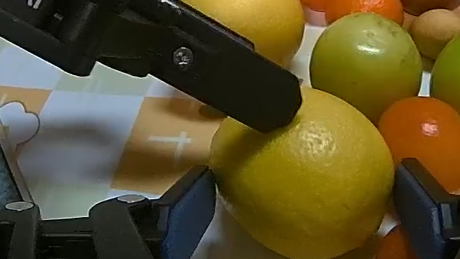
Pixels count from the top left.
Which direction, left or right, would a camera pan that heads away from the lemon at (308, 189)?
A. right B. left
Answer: B
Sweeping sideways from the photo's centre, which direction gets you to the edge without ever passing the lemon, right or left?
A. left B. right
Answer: A
